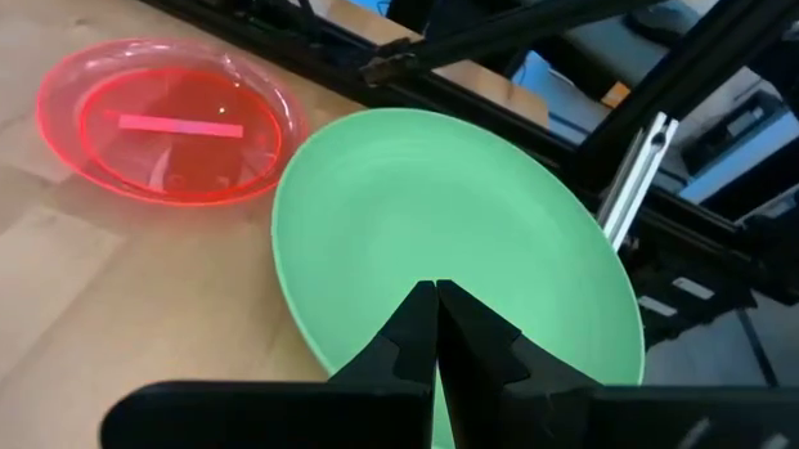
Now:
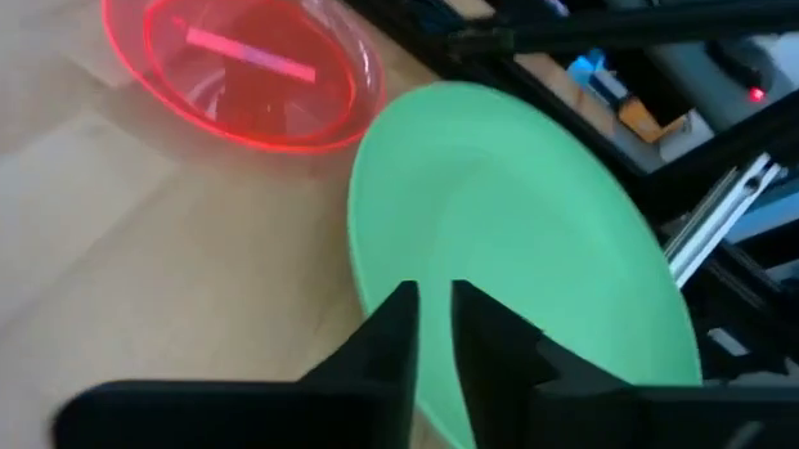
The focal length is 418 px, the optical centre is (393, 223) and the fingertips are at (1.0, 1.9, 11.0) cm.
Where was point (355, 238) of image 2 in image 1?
[281, 269]
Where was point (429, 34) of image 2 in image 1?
[344, 70]
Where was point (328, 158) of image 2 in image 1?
[261, 202]
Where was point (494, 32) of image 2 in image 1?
[398, 57]
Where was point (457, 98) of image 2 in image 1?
[371, 123]
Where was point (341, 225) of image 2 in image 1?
[271, 259]
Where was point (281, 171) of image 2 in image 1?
[220, 222]
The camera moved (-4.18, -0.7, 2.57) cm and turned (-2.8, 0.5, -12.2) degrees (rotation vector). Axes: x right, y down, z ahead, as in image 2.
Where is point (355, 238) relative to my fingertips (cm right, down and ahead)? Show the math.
In image 1: (281, 269)
Lens distortion: small
With the camera's turn undone = (281, 269) rotated by (2.8, -0.5, 12.2) degrees = (272, 224)
Disparity in x = 272 - 355 = -83 px
Pixels from centre = 272 - 393 = -121 px
Depth = (focal length · move right - pixels from centre · move ahead) / disparity = (418 · (-4.18) - (-121) · 2.57) / (-83) = (-1747.24 - (-310.97)) / (-83) = -1436.27 / (-83) = 17.3 cm
Right of the camera = (x - centre x) · depth / focal length = (355 - 393) · 17.3 / 418 = -1.6 cm
Down from the camera = (y - centre y) · depth / focal length = (238 - 223) · 17.3 / 418 = 0.6 cm
From the fingertips = (right, down, depth) - fingertips = (-1.6, 0.6, 17.3) - (1.0, 1.9, 11.0) = (-2.6, -1.3, 6.3) cm
Between the fingers? no
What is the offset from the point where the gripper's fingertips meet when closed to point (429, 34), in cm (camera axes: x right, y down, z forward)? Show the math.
In image 1: (344, 70)
Lens distortion: small
With the camera's turn undone = (344, 70) rotated by (2.8, -0.5, 12.2) degrees = (376, 39)
Disparity in x = 376 - 429 = -53 px
Pixels from centre = 376 - 393 = -17 px
Depth = (focal length · move right - pixels from centre · move ahead) / disparity = (418 · (-4.18) - (-17) · 2.57) / (-53) = (-1747.24 - (-43.69)) / (-53) = -1703.55 / (-53) = 32.1 cm
Right of the camera ≈ 2.8 cm
Down from the camera ≈ -14.7 cm
From the fingertips = (right, down, depth) - fingertips = (2.8, -14.7, 32.1) - (1.0, 1.9, 11.0) = (1.8, -16.6, 21.1) cm
Between the fingers? no
